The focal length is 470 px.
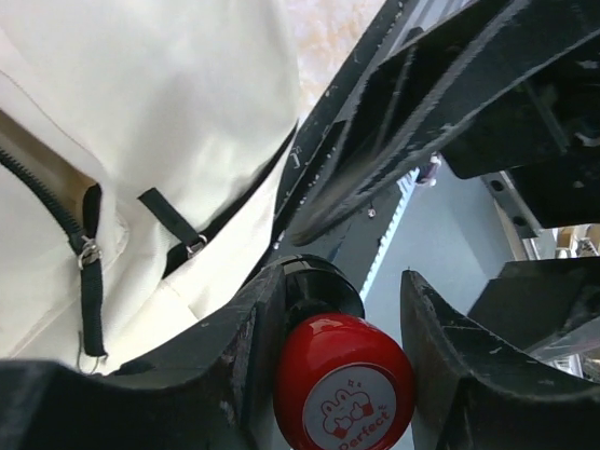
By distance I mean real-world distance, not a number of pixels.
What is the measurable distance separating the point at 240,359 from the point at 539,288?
14.0 cm

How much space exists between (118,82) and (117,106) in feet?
0.045

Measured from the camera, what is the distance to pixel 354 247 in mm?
441

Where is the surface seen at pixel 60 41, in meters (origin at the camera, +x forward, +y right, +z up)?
(0.246, -0.121, 0.093)

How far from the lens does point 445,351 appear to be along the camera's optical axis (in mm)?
84

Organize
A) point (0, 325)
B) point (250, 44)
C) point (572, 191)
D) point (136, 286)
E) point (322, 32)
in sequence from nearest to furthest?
point (572, 191), point (0, 325), point (136, 286), point (250, 44), point (322, 32)

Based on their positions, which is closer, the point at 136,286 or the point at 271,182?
the point at 136,286

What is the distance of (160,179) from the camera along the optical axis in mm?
269

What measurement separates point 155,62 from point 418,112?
0.203 meters

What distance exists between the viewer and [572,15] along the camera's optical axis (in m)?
0.110

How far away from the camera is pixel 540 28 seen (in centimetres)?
11.5

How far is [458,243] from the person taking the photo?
0.611m

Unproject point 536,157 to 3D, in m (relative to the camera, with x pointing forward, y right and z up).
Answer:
(0.162, 0.086, 0.025)

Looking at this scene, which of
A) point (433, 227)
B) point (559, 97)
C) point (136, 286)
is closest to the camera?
point (559, 97)

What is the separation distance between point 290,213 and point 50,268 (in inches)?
8.08

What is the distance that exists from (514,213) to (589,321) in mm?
61

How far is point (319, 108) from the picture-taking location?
42.5 cm

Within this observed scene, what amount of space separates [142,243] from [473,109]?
0.636 feet

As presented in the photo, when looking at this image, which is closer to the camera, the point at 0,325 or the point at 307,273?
the point at 307,273

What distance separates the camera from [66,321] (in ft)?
0.766

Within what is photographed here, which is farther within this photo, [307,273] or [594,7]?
[307,273]

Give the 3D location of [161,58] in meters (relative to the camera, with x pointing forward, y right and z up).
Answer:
(0.286, -0.083, 0.100)

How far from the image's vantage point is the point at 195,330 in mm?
92
